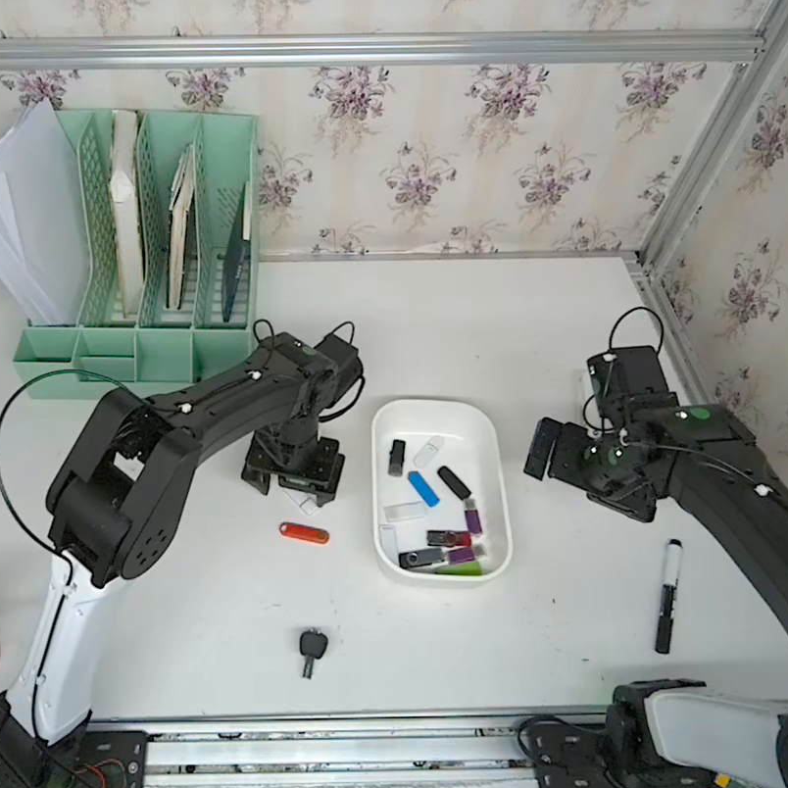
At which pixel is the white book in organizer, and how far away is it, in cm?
(123, 186), 94.1 cm
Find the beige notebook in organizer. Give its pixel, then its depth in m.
(180, 243), 1.044 m
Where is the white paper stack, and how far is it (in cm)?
(20, 204), 96.5 cm
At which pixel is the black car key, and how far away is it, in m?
(312, 644), 0.798 m
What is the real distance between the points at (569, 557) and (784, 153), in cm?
61.9
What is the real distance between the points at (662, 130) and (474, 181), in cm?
28.4
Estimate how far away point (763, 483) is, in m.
0.533
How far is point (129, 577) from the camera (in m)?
0.563
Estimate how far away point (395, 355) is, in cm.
110.5
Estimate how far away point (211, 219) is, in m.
1.204
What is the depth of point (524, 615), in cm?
86.1
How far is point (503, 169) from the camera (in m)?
1.162
